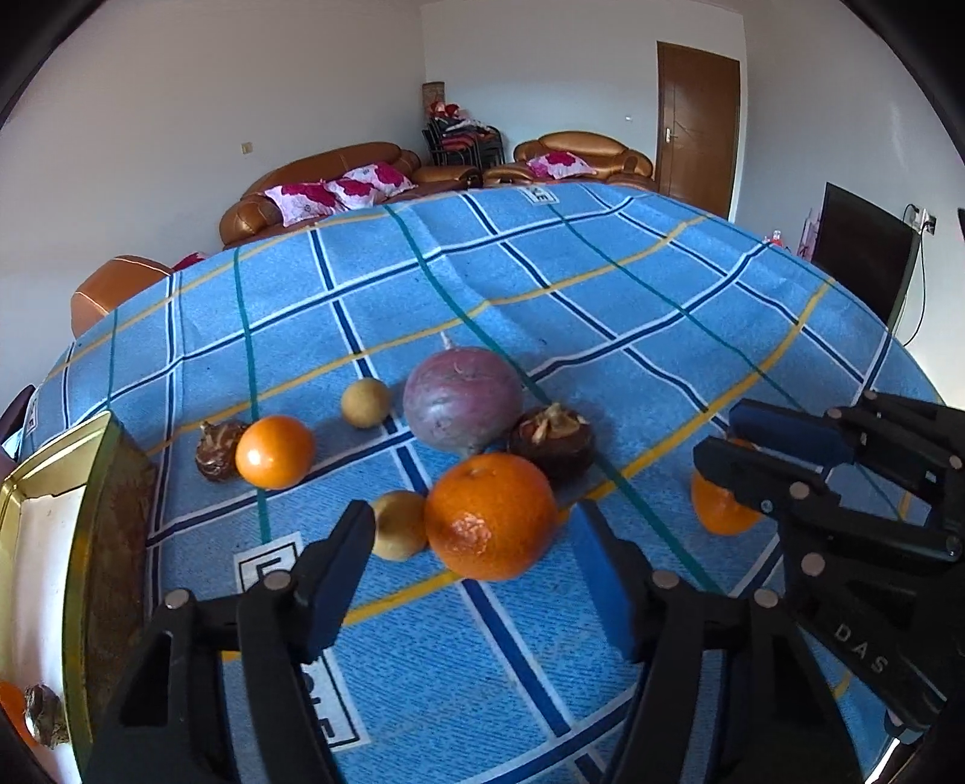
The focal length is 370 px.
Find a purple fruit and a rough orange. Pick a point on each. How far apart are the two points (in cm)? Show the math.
Purple fruit: at (464, 395), depth ~ 14.5 cm
Rough orange: at (490, 510), depth ~ 11.2 cm
Offset in the image plane ~ 3.8 cm
Depth offset = 14.5 - 11.2 = 3.3 cm
Distance = sqrt(offset in the image plane**2 + depth offset**2) = sqrt(3.8**2 + 3.3**2) = 5.0 cm
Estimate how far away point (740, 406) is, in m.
0.123
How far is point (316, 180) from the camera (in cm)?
212.1
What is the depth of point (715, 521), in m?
0.121
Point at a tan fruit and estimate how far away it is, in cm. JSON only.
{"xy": [400, 526], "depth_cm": 12.8}
